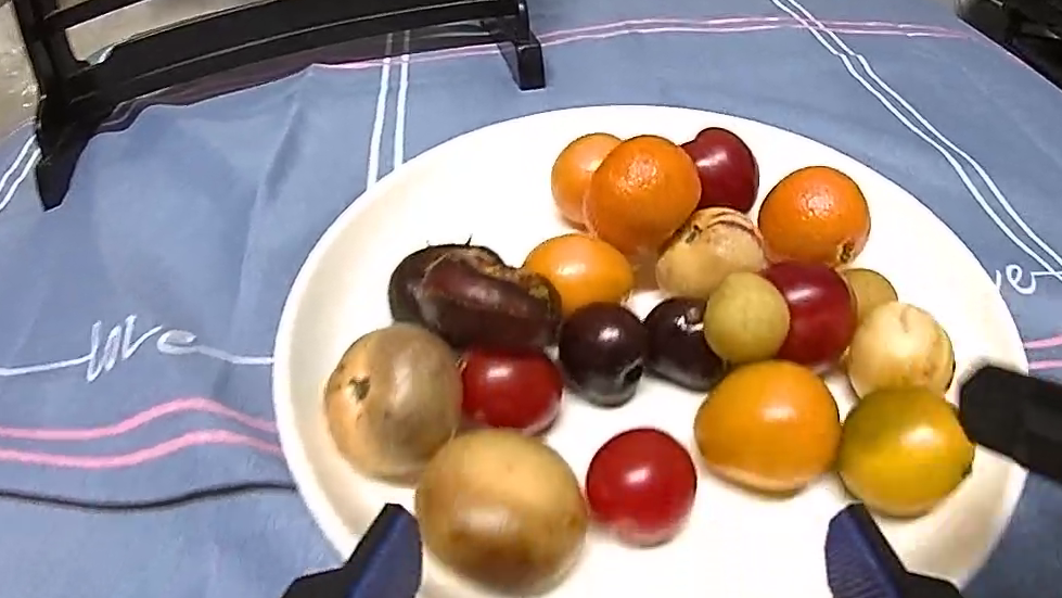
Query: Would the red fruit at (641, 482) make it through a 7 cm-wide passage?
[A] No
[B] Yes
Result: B
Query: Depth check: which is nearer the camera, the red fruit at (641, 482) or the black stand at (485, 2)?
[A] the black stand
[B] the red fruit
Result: B
